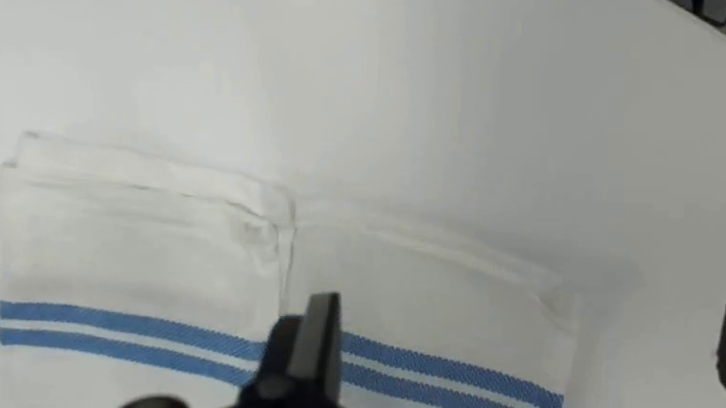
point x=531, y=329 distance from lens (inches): 12
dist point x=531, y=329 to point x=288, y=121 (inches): 6
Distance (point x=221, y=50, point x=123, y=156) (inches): 3
